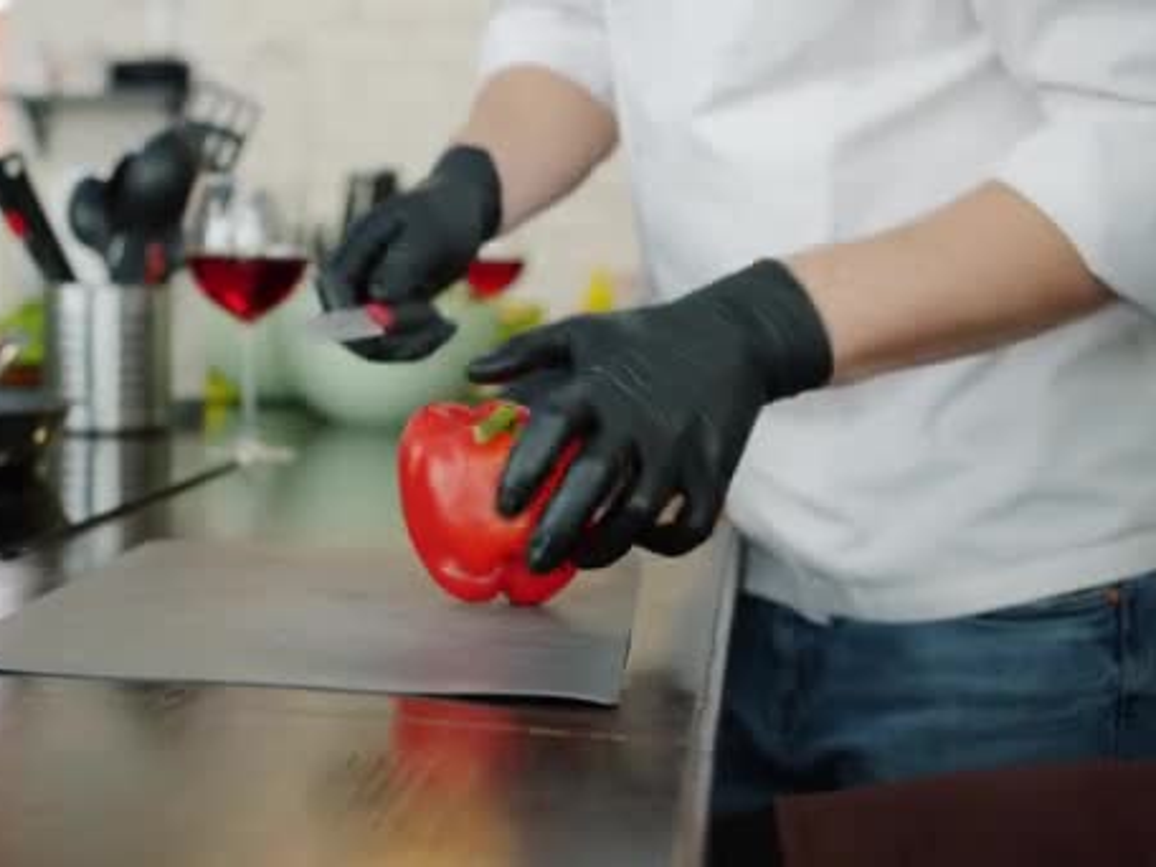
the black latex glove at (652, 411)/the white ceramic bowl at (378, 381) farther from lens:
The white ceramic bowl
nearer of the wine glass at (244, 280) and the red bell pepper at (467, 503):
The red bell pepper
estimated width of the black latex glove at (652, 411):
0.1 meters
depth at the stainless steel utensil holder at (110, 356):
2.0 meters
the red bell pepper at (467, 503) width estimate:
0.1 meters
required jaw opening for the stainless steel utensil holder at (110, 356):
0.1 meters
